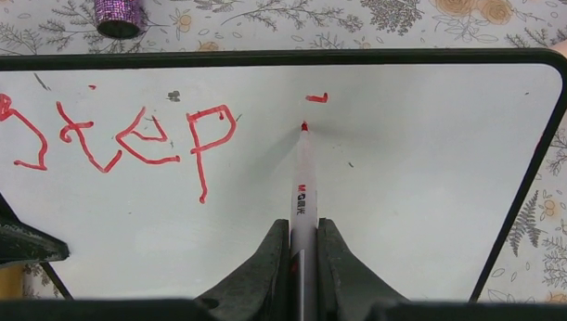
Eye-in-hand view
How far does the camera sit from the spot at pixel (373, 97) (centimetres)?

18.3 centimetres

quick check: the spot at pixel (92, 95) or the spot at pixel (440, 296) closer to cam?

the spot at pixel (92, 95)

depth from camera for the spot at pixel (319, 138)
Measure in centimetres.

19.9 centimetres

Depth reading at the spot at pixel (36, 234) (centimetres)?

24.6 centimetres

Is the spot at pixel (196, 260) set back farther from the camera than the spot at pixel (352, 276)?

yep

